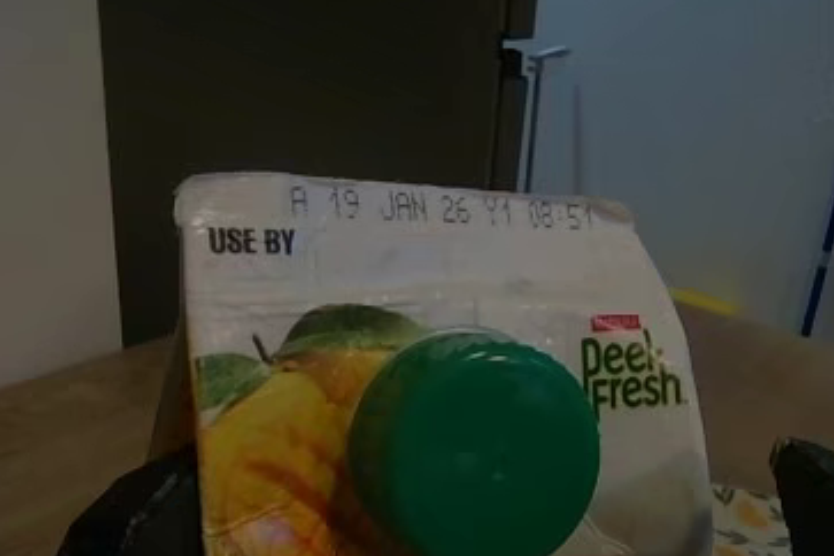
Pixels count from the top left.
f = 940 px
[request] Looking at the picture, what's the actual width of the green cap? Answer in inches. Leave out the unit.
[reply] 1.1
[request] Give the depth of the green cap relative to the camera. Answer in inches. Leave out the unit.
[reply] 3.7
